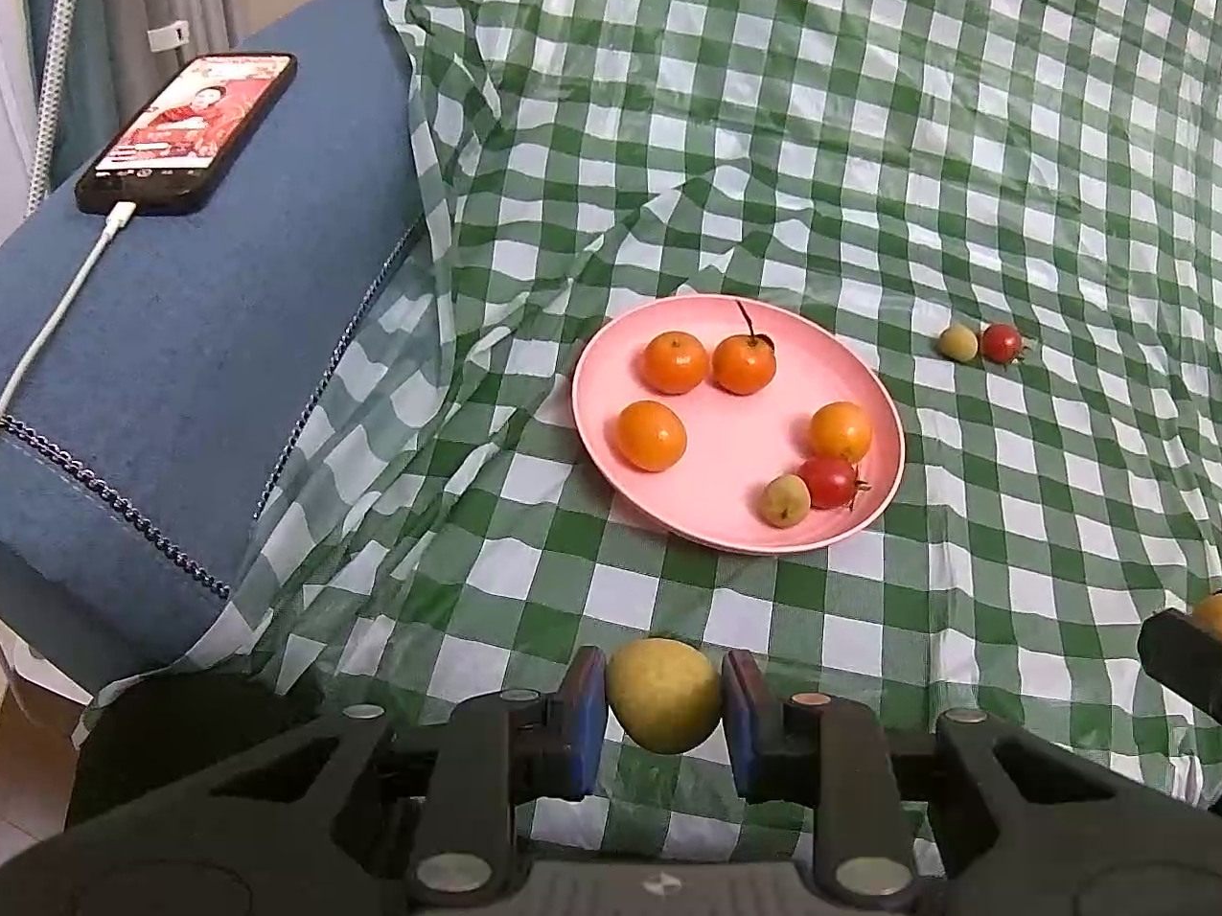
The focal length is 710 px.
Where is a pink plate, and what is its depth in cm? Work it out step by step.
Position in the image: (742, 443)
Edge pixels: (577, 363), (897, 485)
Size in the image = sqrt((897 - 577)^2 + (485 - 363)^2) = 342 px
Real size: about 19.8 cm
Depth = focal length * real size / size in the image = 710 * 19.8 / 342 = 41.1 cm
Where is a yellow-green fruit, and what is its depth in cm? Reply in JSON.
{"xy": [662, 684], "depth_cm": 12.4}
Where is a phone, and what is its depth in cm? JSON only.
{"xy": [177, 148], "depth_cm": 25.5}
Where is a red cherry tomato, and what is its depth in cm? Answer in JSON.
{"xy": [998, 343], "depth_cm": 49.9}
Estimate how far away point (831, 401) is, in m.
0.445
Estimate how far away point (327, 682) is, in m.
0.290
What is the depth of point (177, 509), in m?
0.230
